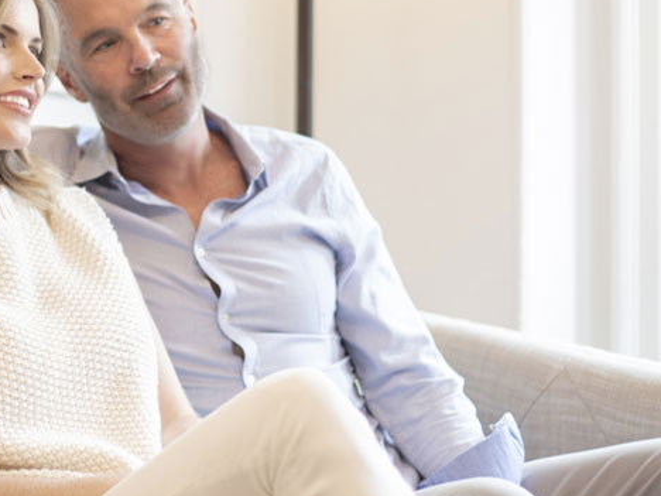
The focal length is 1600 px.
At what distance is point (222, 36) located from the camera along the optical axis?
10.6 ft

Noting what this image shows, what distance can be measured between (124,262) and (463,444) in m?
0.54

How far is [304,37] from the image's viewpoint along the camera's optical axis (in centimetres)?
314

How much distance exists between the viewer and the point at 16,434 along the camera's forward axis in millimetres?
1699

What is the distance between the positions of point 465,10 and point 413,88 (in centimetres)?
18

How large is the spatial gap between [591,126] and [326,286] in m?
1.17

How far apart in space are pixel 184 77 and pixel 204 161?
0.17 m

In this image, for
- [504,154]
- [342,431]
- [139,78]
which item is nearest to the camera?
[342,431]

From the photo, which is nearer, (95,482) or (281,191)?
(95,482)

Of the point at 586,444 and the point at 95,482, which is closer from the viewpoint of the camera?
the point at 95,482

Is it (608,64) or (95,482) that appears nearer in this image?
(95,482)

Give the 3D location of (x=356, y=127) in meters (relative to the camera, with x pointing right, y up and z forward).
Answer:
(0.05, 0.24, 3.26)

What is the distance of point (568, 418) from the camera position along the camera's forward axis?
2.32 meters

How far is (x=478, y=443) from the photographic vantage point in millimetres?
2138

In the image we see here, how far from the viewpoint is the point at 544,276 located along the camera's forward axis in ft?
10.4

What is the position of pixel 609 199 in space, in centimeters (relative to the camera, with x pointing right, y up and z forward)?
(56, 10, 329)

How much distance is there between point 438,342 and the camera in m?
2.53

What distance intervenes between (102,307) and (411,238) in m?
1.39

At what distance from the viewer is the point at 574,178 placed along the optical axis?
10.8 feet

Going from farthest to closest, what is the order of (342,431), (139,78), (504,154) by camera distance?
(504,154) > (139,78) > (342,431)

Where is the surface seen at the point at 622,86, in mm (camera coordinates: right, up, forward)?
(585, 326, 3289)

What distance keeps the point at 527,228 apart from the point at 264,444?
162 centimetres

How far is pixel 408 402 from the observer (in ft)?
7.37
